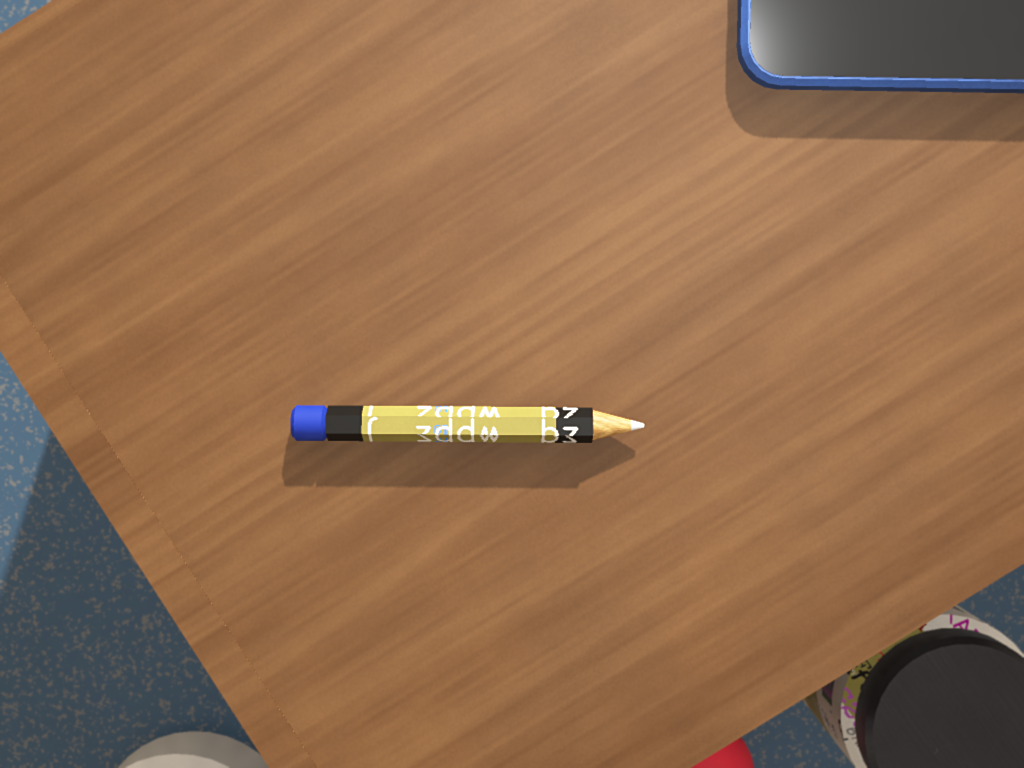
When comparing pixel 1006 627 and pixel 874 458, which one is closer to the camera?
pixel 874 458

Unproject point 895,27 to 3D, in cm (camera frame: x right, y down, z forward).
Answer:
(9.3, -8.6, 29.4)

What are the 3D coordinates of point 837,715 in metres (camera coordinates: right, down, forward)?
(0.109, 0.111, 0.407)

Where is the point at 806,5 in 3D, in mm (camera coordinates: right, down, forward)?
(71, -92, 293)

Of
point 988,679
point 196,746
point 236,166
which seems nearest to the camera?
point 236,166

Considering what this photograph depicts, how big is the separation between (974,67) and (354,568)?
197 millimetres

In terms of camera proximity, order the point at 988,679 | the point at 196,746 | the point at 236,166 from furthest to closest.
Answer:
the point at 196,746
the point at 988,679
the point at 236,166

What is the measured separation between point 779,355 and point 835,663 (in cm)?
8.0

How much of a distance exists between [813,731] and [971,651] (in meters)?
0.144

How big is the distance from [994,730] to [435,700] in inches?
7.44

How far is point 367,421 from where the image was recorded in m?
0.298

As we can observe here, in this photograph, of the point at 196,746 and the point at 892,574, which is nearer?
the point at 892,574

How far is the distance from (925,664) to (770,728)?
0.142m

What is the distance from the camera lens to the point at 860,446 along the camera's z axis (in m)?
0.307

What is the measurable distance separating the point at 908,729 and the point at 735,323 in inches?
6.37

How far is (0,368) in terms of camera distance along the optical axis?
0.503m

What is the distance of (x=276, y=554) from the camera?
1.010 ft

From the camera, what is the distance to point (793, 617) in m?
0.309

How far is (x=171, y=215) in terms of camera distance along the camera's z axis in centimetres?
30.4

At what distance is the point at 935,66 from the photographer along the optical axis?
294mm

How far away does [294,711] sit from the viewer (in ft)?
1.016

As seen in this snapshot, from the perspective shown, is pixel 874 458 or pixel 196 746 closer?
pixel 874 458

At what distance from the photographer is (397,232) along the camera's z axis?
0.998 ft
